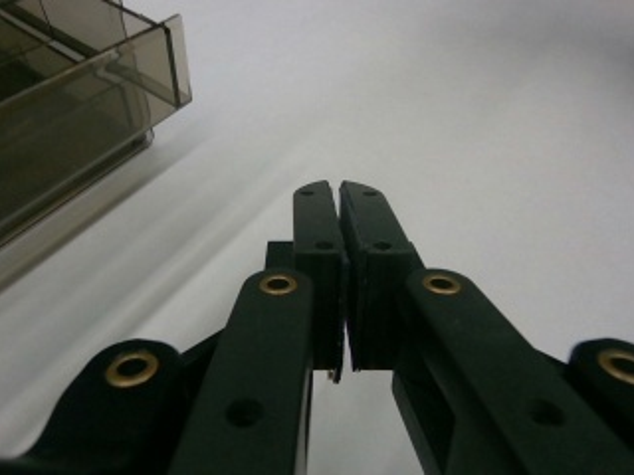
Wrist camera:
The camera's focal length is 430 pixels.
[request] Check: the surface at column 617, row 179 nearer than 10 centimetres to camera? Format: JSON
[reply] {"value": false}
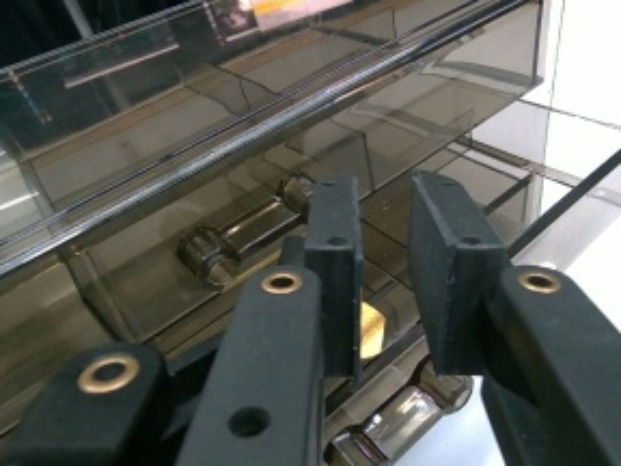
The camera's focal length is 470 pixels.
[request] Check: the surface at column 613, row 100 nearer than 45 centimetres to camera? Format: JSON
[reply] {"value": true}
